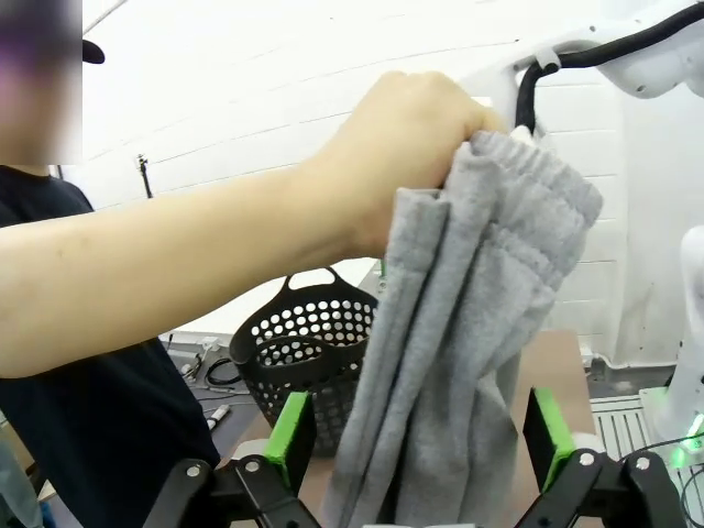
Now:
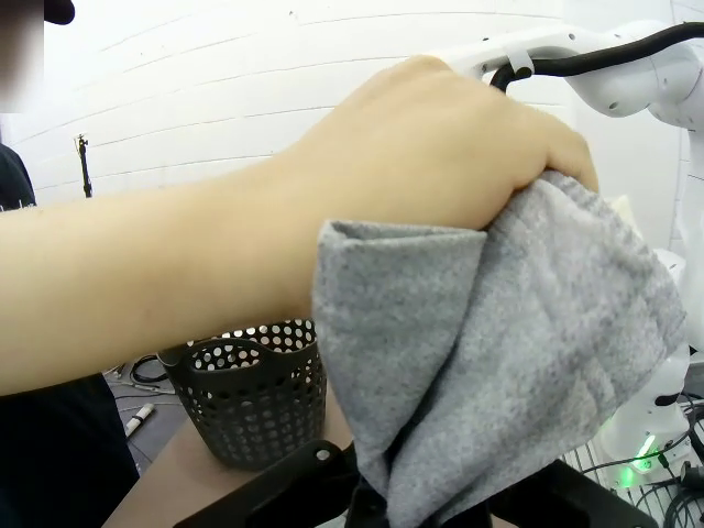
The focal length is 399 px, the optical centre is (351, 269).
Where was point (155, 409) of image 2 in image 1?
[230, 410]
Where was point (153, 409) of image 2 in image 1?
[228, 410]
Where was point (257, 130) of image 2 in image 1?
[312, 135]
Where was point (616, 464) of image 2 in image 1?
[667, 444]
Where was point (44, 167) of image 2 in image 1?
[106, 187]
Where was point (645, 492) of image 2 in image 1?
[694, 472]
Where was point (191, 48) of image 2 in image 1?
[238, 62]
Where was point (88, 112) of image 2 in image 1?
[144, 132]
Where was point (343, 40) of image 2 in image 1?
[384, 40]
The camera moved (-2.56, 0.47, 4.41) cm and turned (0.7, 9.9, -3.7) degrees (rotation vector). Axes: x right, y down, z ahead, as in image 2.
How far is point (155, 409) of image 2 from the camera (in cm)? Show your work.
Same point in image 1: (230, 410)
Lens distortion: too large to triangulate
Depth by eye ≈ 191.3 cm
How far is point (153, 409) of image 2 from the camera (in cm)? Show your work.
Same point in image 1: (228, 410)
Lens distortion: too large to triangulate
Depth by eye ≈ 191.1 cm
